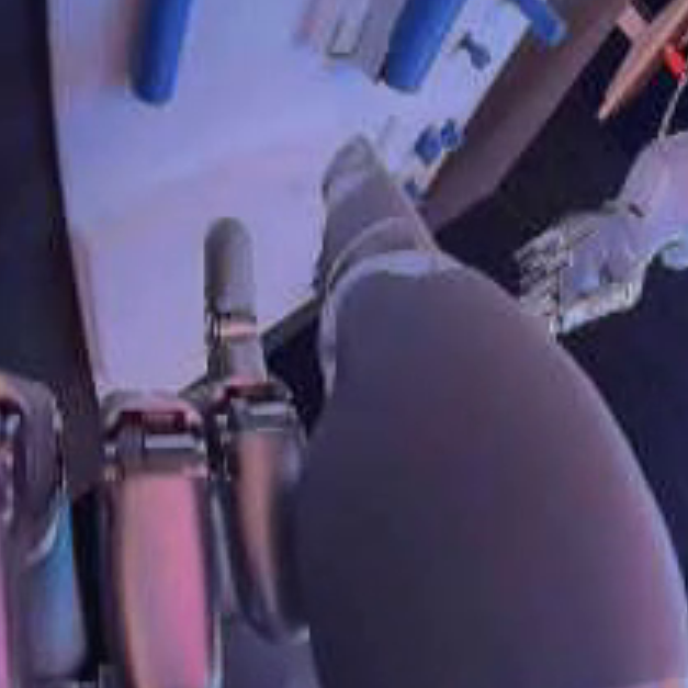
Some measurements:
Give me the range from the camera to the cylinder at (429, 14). It's 18.1 centimeters away.
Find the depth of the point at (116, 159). That's 14.9 centimeters.
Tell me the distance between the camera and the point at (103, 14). Around 10.6 centimeters.
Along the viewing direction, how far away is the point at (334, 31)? 17.6 centimeters from the camera.
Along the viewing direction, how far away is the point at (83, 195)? That's 14.8 centimeters.
